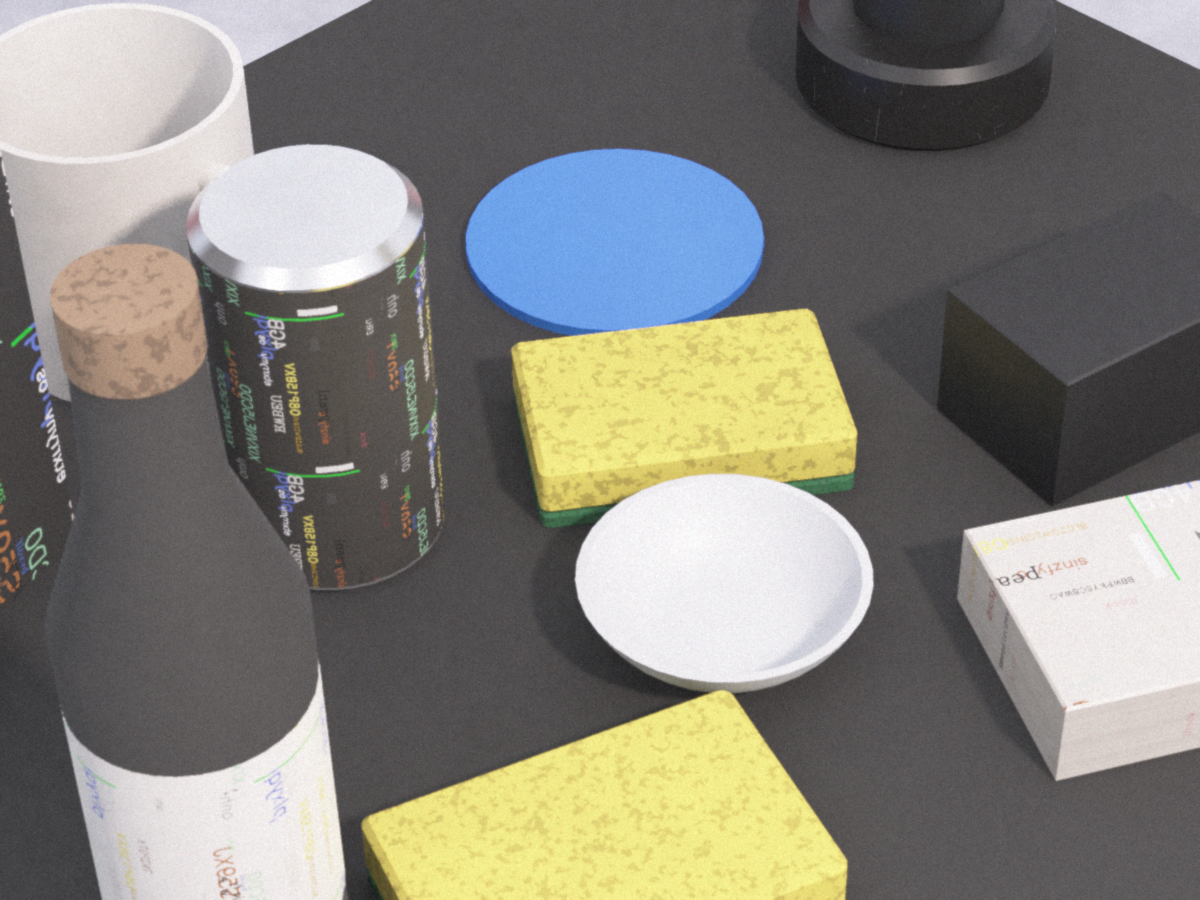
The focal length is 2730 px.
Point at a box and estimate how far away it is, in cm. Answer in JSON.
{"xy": [1080, 350], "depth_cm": 82.0}
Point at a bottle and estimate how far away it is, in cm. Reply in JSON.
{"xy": [180, 616], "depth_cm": 59.1}
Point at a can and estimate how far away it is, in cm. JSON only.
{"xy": [324, 355], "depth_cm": 75.5}
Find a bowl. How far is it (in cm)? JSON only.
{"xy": [724, 581], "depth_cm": 81.5}
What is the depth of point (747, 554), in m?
0.820
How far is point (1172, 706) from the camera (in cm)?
75.2
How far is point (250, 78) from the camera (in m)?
1.026
